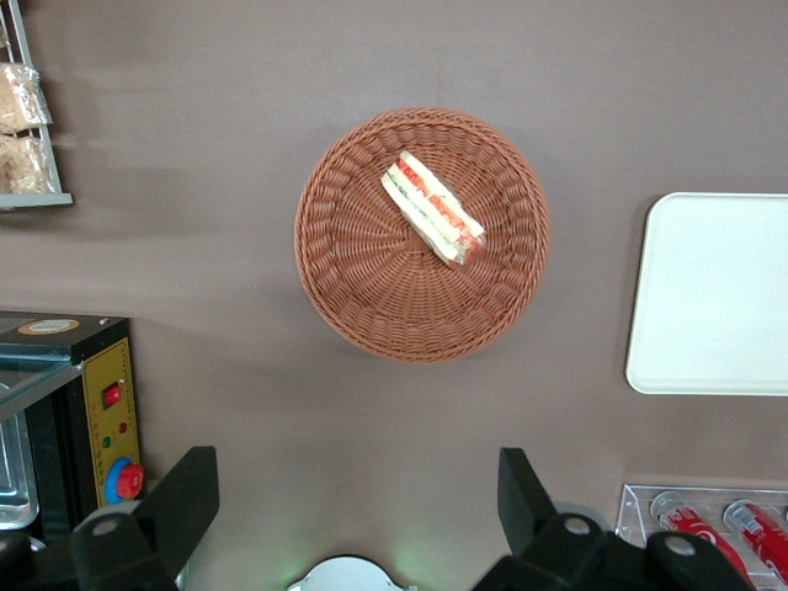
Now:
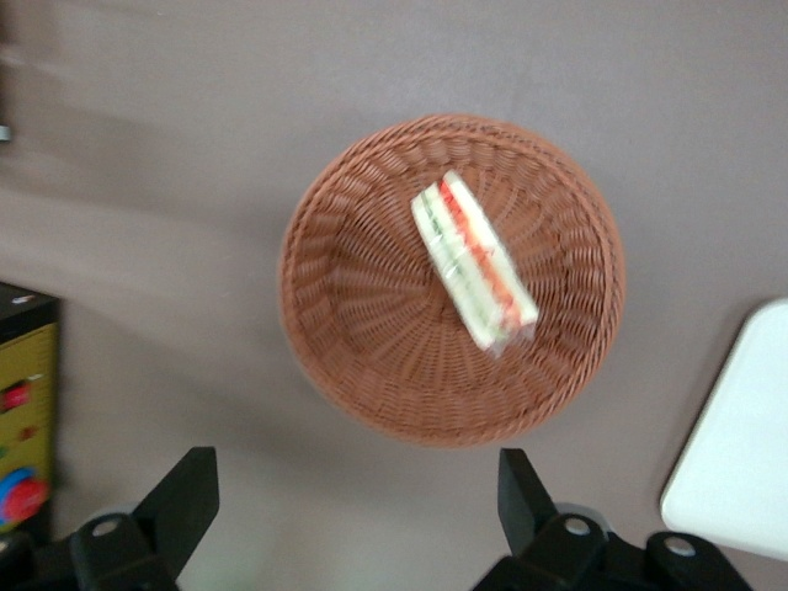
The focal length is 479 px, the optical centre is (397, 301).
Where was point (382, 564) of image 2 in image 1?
[423, 482]
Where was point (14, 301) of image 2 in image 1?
[100, 321]
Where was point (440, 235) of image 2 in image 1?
[406, 195]
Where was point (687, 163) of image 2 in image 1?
[572, 109]
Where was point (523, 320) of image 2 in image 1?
[475, 234]
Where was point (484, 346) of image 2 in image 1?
[451, 259]
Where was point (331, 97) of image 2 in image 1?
[307, 119]
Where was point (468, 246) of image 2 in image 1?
[427, 197]
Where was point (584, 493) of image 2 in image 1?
[566, 381]
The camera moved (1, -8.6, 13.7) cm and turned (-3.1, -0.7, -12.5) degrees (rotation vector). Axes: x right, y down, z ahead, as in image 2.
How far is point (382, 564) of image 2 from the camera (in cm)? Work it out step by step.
In image 1: (423, 482)
Lens distortion: small
Without the rotation = (423, 482) rotated by (3.1, 0.7, 12.5) degrees = (392, 455)
Parallax in y = 455 − 564 = -109 px
Pixels from centre = 455 − 301 = 154 px
Depth = (focal length × move down − pixels from centre × move ahead) ÷ parallax = (479 × (-8.6) − 154 × 13.7) ÷ (-109) = (-4119.4 − 2109.8) ÷ (-109) = -6229.2 ÷ (-109) = 57.1 cm
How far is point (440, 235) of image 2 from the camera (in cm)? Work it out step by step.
In image 1: (406, 195)
Lens distortion: small
Without the rotation = (406, 195) rotated by (3.1, 0.7, 12.5) degrees = (438, 173)
Parallax in y = 173 − 235 = -62 px
Pixels from centre = 173 − 301 = -128 px
Depth = (focal length × move down − pixels from centre × move ahead) ÷ parallax = (479 × (-8.6) − (-128) × 13.7) ÷ (-62) = (-4119.4 − (-1753.6)) ÷ (-62) = -2365.8 ÷ (-62) = 38.2 cm
